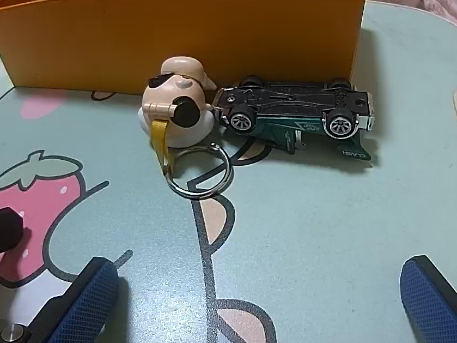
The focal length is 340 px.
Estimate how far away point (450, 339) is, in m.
0.068
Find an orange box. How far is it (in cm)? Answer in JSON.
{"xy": [183, 38], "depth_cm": 16.1}
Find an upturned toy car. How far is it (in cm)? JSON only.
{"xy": [297, 112], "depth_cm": 14.8}
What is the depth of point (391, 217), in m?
0.135
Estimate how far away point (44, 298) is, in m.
0.109
